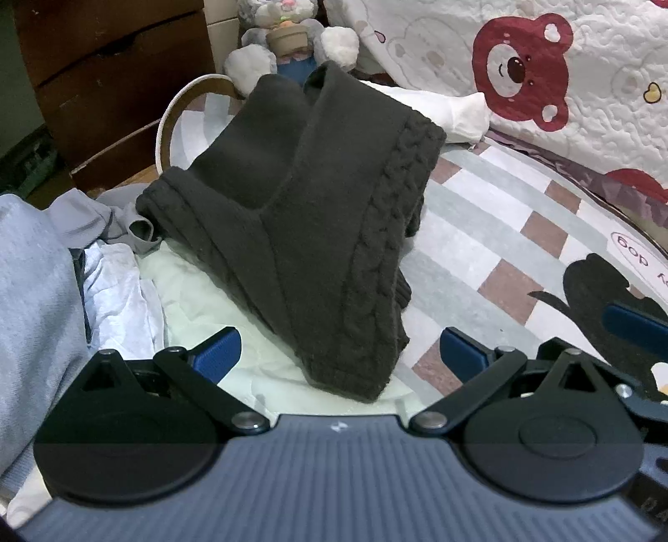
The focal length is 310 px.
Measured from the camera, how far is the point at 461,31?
465mm

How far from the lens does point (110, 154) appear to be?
46.8 cm

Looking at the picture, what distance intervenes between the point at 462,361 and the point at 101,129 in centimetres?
69.8

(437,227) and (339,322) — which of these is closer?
(339,322)

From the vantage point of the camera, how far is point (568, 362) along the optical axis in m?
0.075

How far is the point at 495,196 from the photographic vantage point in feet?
1.362

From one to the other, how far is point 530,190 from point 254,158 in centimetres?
42.1

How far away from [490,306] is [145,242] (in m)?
0.405

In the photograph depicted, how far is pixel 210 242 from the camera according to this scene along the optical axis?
0.927 feet

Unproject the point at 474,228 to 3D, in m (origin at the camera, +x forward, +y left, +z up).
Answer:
(0.386, -0.182, 0.049)

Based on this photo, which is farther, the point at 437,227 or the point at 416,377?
the point at 437,227

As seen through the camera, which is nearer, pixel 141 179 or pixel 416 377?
pixel 416 377

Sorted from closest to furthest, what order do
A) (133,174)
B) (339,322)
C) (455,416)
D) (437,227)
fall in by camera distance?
(455,416) < (339,322) < (437,227) < (133,174)

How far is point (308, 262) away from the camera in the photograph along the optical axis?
0.257 meters

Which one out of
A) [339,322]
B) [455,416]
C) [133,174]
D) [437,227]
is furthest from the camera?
[133,174]

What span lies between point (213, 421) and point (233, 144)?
350mm

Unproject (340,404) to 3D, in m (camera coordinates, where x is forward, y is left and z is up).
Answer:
(0.251, -0.001, -0.122)

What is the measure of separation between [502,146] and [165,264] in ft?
1.928

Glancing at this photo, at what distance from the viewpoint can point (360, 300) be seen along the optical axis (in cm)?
24.8

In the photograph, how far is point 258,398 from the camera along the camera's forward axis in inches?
10.02

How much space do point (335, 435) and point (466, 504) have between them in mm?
30

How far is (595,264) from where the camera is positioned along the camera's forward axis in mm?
338

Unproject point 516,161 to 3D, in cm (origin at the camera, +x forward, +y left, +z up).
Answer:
(47.2, -32.0, 18.6)
